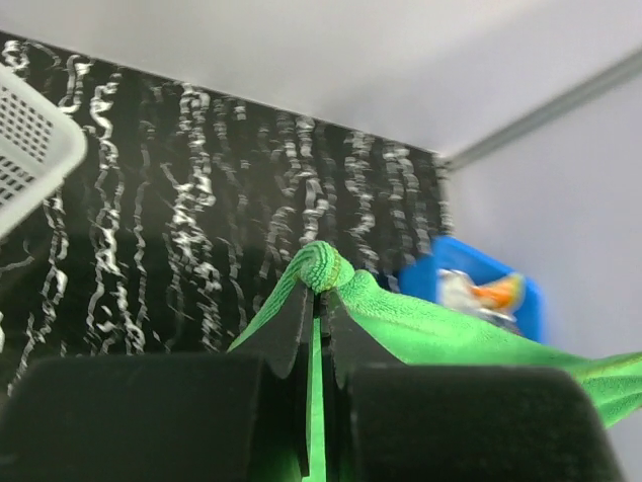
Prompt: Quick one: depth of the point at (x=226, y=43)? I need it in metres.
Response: Approx. 0.59 metres.

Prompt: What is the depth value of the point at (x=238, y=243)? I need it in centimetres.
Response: Approx. 63 centimetres.

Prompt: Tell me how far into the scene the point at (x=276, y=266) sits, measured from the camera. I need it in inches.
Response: Approx. 26 inches.

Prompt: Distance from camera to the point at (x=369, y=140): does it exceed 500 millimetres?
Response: Yes.

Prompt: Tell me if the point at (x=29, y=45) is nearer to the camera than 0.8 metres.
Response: Yes.

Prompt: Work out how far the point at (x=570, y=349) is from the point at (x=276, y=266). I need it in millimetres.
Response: Approx. 591 millimetres.

